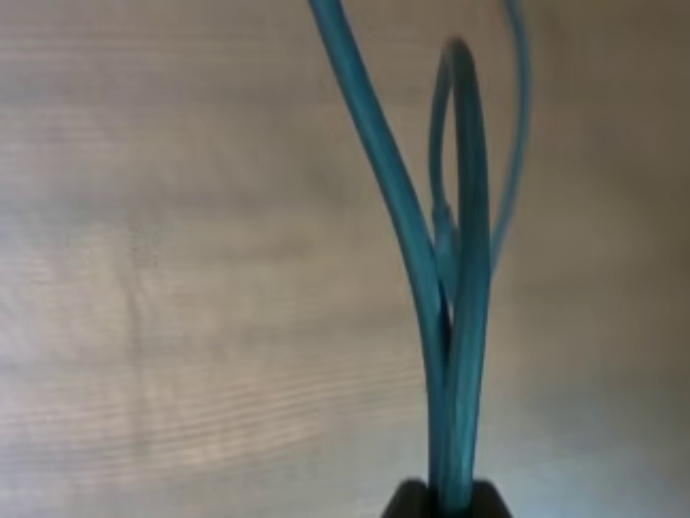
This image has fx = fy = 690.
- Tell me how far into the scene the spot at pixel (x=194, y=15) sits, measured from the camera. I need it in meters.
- 0.290 m
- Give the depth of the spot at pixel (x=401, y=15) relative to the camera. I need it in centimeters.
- 30.8 cm
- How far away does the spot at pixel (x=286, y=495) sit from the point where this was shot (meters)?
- 0.294 m
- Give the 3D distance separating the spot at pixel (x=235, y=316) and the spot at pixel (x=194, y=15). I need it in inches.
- 4.8 in
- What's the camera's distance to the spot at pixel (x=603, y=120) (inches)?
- 13.0 in
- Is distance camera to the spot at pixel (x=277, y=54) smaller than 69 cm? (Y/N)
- Y
